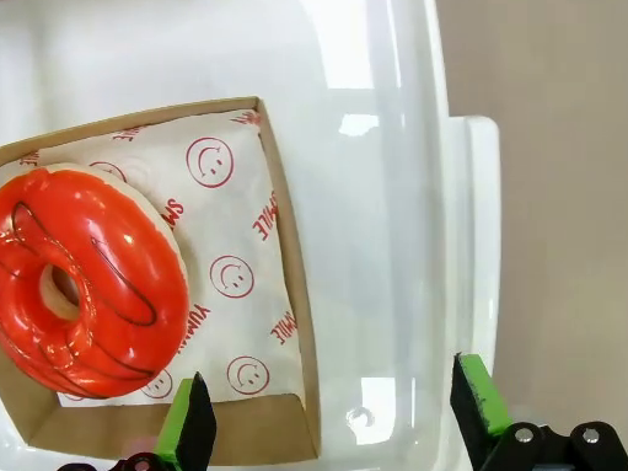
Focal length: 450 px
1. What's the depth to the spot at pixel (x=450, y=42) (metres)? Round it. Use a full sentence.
The spot at pixel (x=450, y=42) appears at a camera distance of 0.15 metres.
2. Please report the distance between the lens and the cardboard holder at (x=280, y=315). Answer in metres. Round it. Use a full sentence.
The photo places the cardboard holder at (x=280, y=315) at a depth of 0.17 metres.
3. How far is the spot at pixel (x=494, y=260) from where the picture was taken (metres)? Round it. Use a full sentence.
The spot at pixel (x=494, y=260) lies at roughly 0.14 metres from the camera.
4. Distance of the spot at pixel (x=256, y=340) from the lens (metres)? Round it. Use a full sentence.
The spot at pixel (x=256, y=340) appears at a camera distance of 0.17 metres.
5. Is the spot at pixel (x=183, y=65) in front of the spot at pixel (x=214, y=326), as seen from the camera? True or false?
true
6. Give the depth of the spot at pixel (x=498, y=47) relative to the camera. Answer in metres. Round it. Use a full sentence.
The camera is separated from the spot at pixel (x=498, y=47) by 0.15 metres.
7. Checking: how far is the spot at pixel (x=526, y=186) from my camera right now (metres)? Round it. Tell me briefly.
The depth of the spot at pixel (x=526, y=186) is 0.16 metres.
